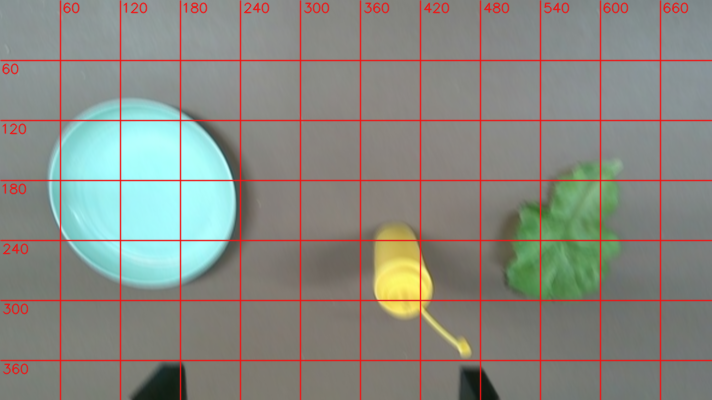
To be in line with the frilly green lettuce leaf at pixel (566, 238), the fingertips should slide 239 millimetres to the right.
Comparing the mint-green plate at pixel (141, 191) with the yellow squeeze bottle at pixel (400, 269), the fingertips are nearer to the yellow squeeze bottle.
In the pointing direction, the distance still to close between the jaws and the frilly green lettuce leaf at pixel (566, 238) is 334 millimetres.
